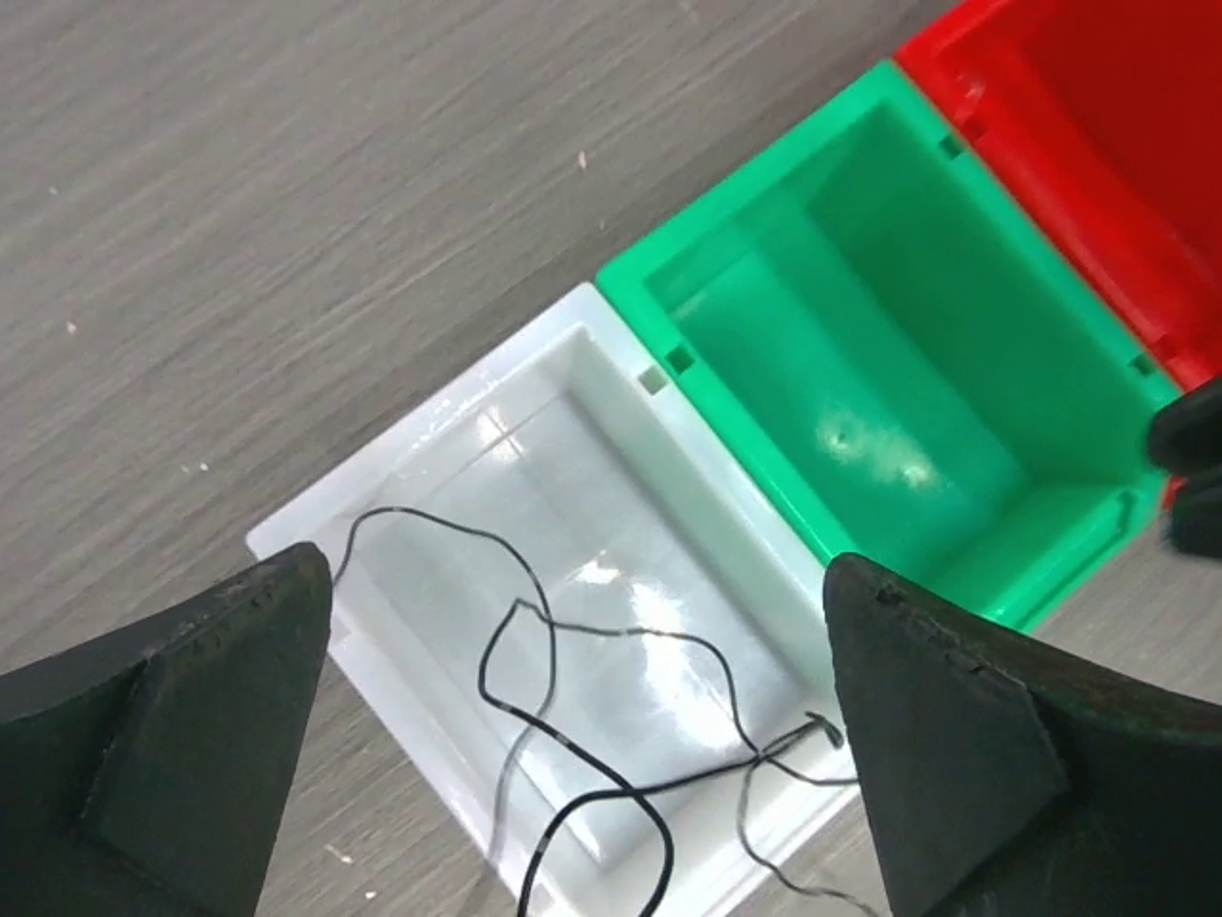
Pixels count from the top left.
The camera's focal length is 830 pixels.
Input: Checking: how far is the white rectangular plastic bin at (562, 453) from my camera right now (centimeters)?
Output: Approximately 30.8 cm
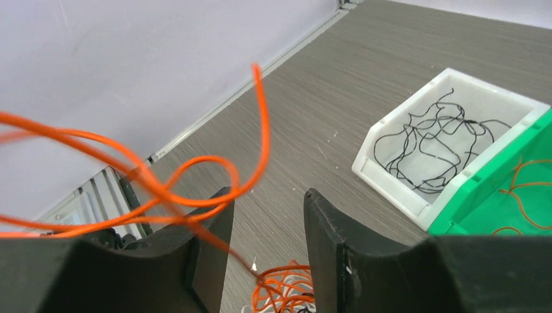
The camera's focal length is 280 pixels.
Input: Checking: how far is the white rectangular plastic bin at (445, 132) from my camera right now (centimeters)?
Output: Approximately 39.9 cm
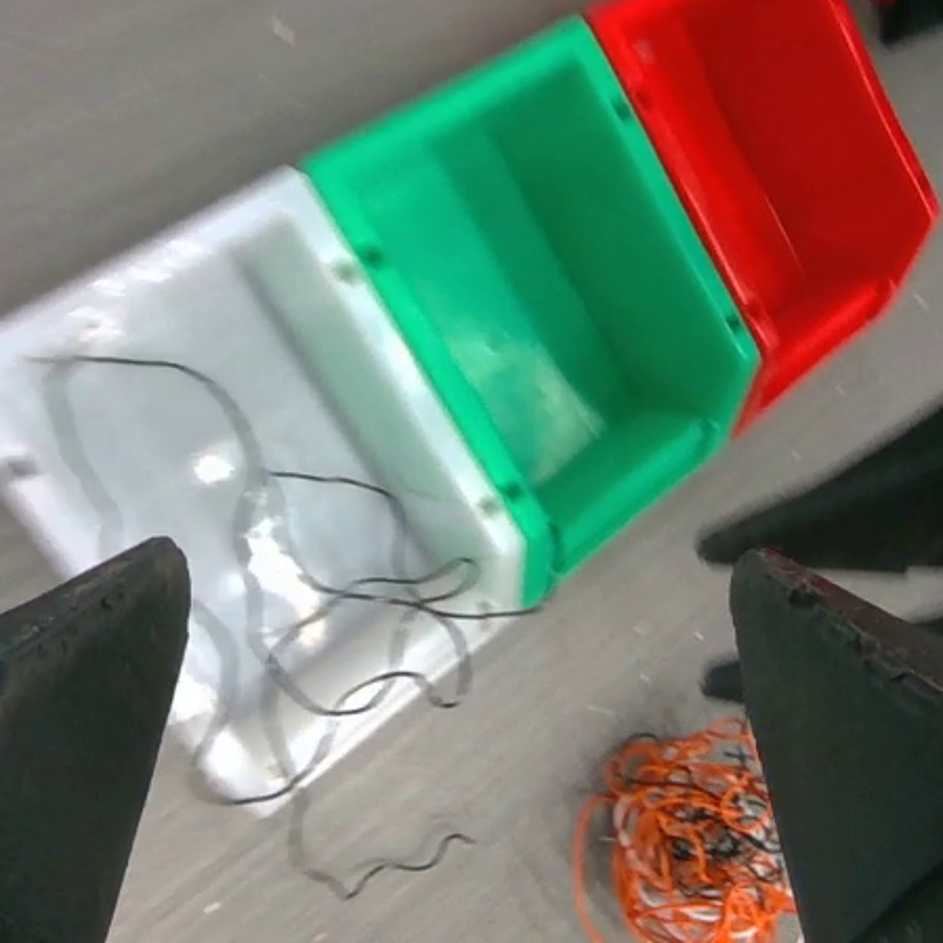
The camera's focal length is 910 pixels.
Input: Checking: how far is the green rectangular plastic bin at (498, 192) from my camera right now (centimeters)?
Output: Approximately 39.0 cm
